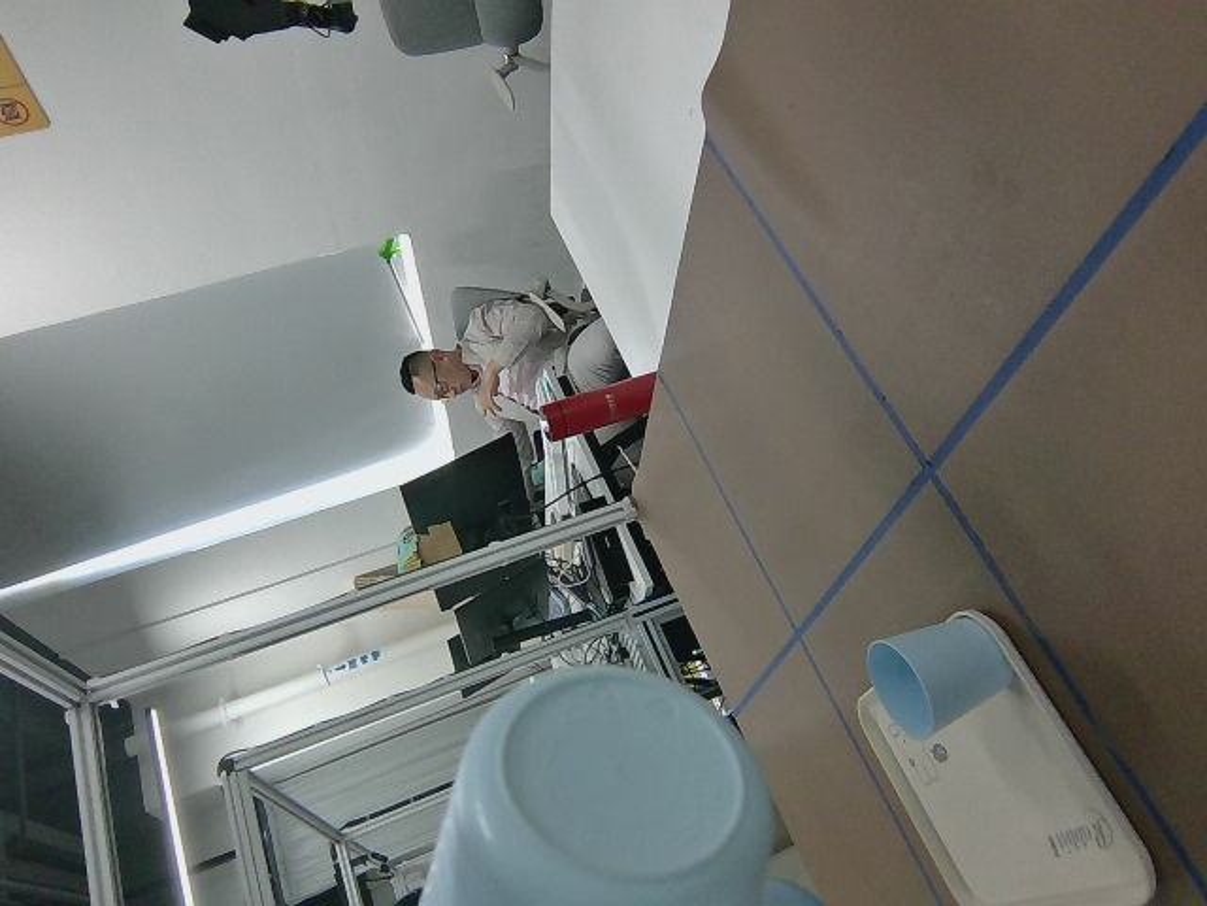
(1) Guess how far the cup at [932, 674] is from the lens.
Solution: 0.628 metres
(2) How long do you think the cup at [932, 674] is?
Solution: 0.102 metres
